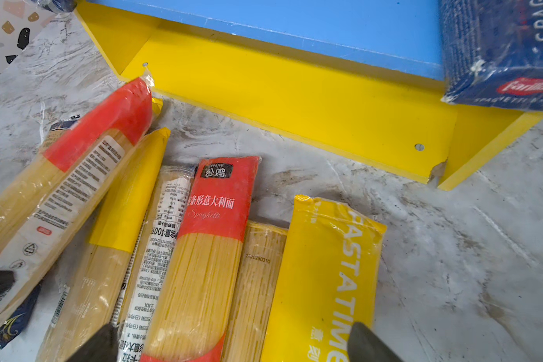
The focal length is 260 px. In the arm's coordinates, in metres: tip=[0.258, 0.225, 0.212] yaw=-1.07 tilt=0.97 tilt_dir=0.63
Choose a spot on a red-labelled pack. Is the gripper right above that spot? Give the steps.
Red-labelled pack: at (180, 361)
Where the gripper would land: (263, 336)
Offset right in the picture ~ -0.070 m
Offset up in the picture ~ -0.018 m
Picture right, in the arm's axes = (cos(yaw), sin(yaw)) = (cos(-1.07), sin(-1.07)) = (0.480, -0.877)
Picture up, in the arm's axes = (-sin(yaw), cos(yaw)) = (0.877, 0.480)
Move = offset right * picture right + offset up * picture up = -0.070 * (0.480, -0.877) + (-0.018) * (0.877, 0.480) = (-0.049, 0.053) m
Goal = tip + move = (0.258, 0.225) + (-0.049, 0.053) = (0.209, 0.278) m
Length of the move = sqrt((-0.049)**2 + 0.053**2) = 0.072 m
Lined up (within 0.02 m)? 0.072 >= 0.02, so no
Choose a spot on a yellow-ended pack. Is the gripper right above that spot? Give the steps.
Yellow-ended pack: at (326, 289)
Where the gripper would land: (263, 336)
Offset right in the picture ~ 0.057 m
Offset up in the picture ~ 0.033 m
Picture right, in the arm's axes = (cos(yaw), sin(yaw)) = (cos(-1.07), sin(-1.07)) = (0.480, -0.877)
Picture up, in the arm's axes = (-sin(yaw), cos(yaw)) = (0.877, 0.480)
Move = offset right * picture right + offset up * picture up = 0.057 * (0.480, -0.877) + 0.033 * (0.877, 0.480) = (0.056, -0.034) m
Goal = tip + move = (0.258, 0.225) + (0.056, -0.034) = (0.314, 0.191) m
Length of the move = sqrt(0.056**2 + (-0.034)**2) = 0.066 m
Lined up (within 0.02 m)? 0.066 >= 0.02, so no
